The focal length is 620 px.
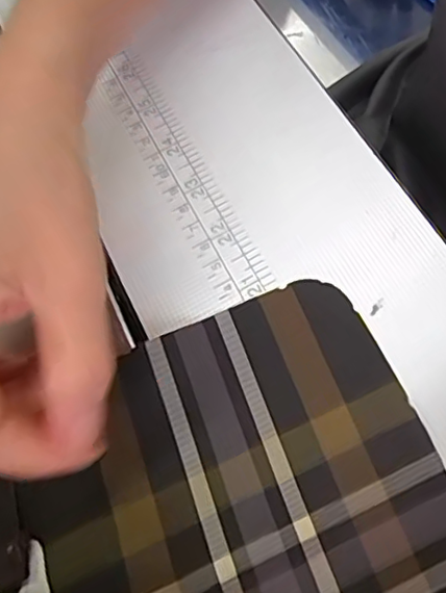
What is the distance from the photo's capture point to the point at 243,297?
247 mm

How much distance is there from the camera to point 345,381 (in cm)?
22.9

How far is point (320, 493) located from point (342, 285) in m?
0.074

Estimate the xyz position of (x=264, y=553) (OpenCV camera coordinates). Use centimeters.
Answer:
(1.5, 8.0, 21.6)

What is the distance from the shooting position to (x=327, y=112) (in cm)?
27.1

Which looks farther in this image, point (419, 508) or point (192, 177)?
point (192, 177)

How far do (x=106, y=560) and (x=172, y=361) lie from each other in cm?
6.5

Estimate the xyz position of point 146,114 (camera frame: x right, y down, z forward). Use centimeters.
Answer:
(-3.5, -8.5, 28.3)

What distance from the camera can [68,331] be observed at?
0.617 feet

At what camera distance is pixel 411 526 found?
8.33 inches

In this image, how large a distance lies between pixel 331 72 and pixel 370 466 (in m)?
0.469

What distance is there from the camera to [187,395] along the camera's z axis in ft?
0.783

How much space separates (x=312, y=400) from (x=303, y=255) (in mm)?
56

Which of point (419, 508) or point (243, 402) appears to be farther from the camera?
point (243, 402)

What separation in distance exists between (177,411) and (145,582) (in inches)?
2.04

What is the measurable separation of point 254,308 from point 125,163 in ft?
0.295

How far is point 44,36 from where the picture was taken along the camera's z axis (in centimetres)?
20.6

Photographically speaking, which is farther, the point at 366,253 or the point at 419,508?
the point at 366,253

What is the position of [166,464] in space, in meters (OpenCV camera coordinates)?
(-0.018, 0.055, 0.231)

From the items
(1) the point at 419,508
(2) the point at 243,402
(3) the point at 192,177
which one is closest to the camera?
(1) the point at 419,508

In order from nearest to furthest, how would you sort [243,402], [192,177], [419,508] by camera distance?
[419,508] → [243,402] → [192,177]

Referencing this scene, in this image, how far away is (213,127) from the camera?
0.278 meters

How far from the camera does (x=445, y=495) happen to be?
21.3cm
